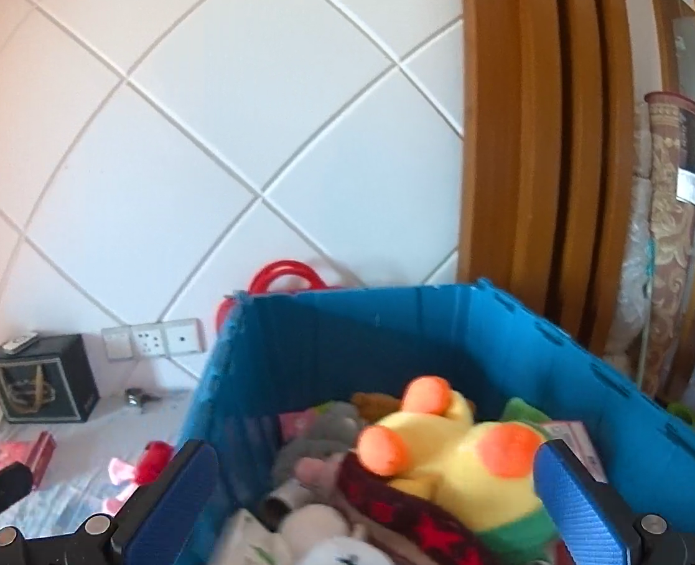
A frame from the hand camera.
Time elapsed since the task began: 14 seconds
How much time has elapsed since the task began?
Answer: According to the information provided, 14 seconds have elapsed since the task began.
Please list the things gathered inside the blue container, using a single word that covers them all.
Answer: Toys
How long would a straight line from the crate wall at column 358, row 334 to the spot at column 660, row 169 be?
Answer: 0.995 metres
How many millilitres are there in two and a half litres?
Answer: There are 2,500 millilitres in two and a half litres.
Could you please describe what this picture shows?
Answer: The picture shows a blue container filled with soft toys in front of a white wall with diagonal lines, with parts of a gripper visible at the lower edges.
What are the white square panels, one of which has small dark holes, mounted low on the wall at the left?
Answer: They are electrical wall fittings, including a power socket.
